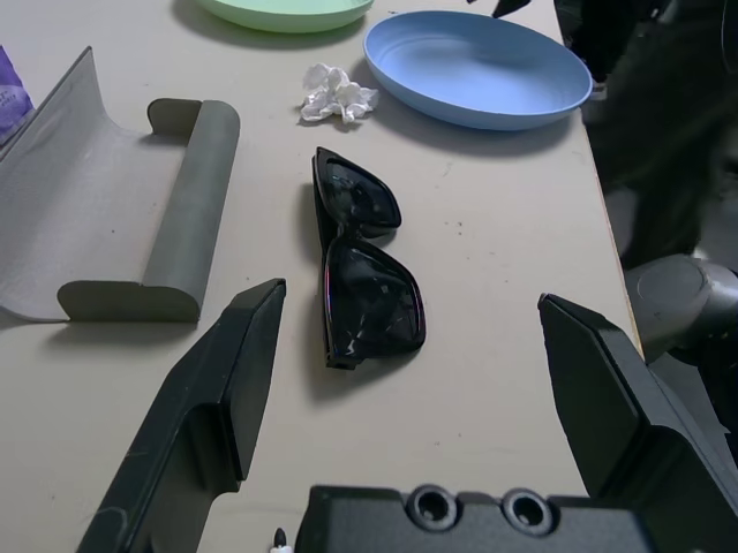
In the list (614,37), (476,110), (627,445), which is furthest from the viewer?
(614,37)

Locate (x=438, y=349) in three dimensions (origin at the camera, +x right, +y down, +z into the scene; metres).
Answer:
(0.033, 0.033, 0.214)

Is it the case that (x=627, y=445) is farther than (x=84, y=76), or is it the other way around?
(x=84, y=76)

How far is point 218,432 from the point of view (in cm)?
8.1

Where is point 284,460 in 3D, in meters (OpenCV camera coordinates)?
(-0.033, 0.070, 0.175)

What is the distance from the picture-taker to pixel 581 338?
0.099 metres

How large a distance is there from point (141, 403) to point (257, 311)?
113mm

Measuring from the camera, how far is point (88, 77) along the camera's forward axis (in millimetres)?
255

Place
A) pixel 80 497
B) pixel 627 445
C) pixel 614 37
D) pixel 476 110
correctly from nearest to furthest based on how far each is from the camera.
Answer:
pixel 627 445 → pixel 80 497 → pixel 476 110 → pixel 614 37

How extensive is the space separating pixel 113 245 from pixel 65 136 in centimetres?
6.4

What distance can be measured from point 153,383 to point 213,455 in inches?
4.81

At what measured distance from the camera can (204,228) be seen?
0.728 ft

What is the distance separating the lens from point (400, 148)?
0.318m

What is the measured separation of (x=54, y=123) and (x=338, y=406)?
19.6 centimetres

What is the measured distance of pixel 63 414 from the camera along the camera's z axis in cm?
17.7

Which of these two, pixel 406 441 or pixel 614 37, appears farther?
pixel 614 37

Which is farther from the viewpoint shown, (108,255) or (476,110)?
(476,110)

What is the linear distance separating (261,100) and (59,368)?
0.235 meters

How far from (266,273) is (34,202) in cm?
11.3

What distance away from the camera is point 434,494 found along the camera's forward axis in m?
0.060

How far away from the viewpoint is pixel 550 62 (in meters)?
0.401

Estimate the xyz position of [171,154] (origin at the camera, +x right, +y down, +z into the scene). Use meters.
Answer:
(-0.123, -0.078, 0.283)

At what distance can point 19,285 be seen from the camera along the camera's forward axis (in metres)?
0.204
